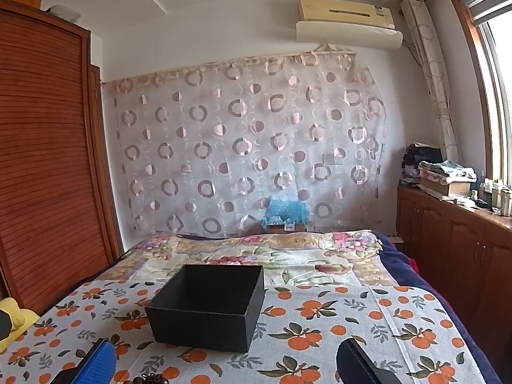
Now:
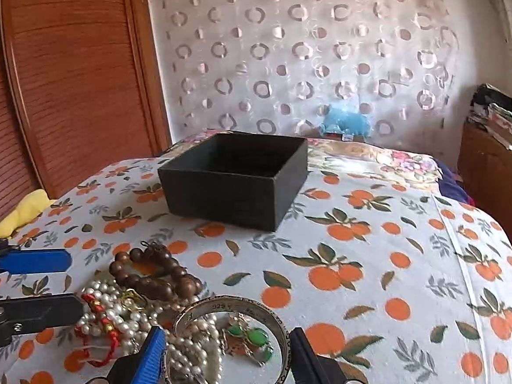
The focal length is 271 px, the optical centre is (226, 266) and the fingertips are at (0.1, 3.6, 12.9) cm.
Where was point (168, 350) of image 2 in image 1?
out of view
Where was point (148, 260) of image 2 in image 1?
out of view
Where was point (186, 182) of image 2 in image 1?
[170, 319]
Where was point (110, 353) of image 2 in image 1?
out of view
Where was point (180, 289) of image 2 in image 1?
out of view
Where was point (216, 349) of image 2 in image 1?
out of view
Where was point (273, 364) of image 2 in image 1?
out of view
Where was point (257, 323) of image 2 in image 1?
out of view
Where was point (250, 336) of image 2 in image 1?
out of view
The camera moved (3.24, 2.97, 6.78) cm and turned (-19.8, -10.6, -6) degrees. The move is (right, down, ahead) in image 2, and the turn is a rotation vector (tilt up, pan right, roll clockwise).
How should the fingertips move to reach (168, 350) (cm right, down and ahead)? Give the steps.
Match in image 1: out of view, so can't triangulate
Depth ≈ 15.5 cm
Right of the camera ≈ -3.5 cm
Down from the camera ≈ 5.1 cm
From the fingertips = (right, down, depth) - fingertips = (-3.5, 5.1, 15.5) - (0.1, 3.6, 12.9) = (-3.6, 1.5, 2.6) cm
Between the fingers? no
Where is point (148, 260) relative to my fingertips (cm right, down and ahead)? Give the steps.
Match in image 1: out of view, so can't triangulate
Depth ≈ 23.3 cm
Right of the camera ≈ -7.0 cm
Down from the camera ≈ -0.6 cm
From the fingertips = (right, down, depth) - fingertips = (-7.0, -0.6, 23.3) - (0.1, 3.6, 12.9) = (-7.1, -4.2, 10.4) cm
Between the fingers? no
